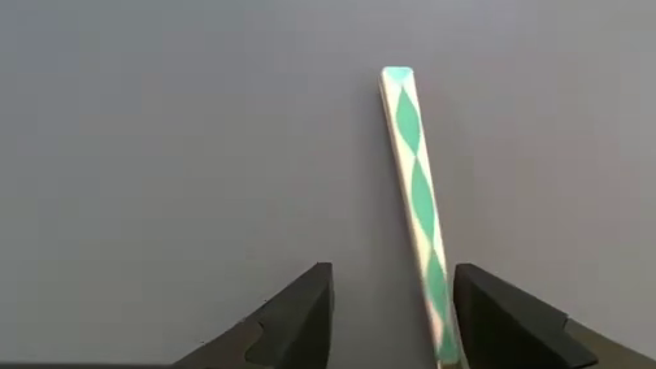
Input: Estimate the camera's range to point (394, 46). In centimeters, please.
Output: 14cm.
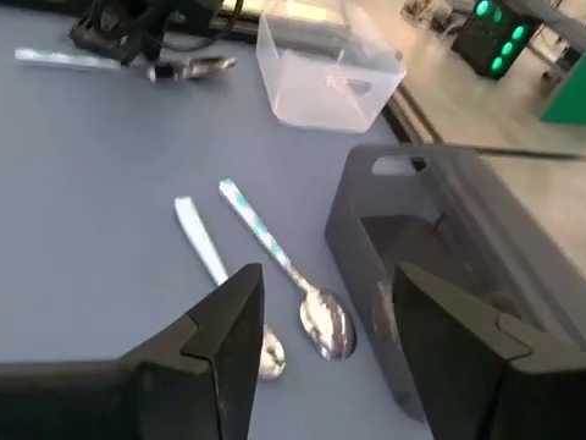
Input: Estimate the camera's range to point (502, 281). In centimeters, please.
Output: 34cm.
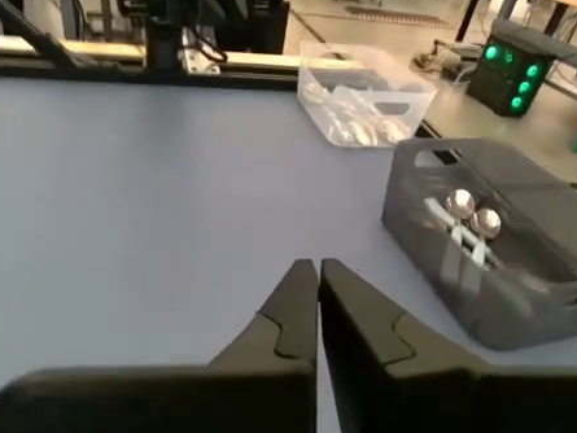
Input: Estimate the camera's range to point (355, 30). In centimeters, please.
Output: 435cm.
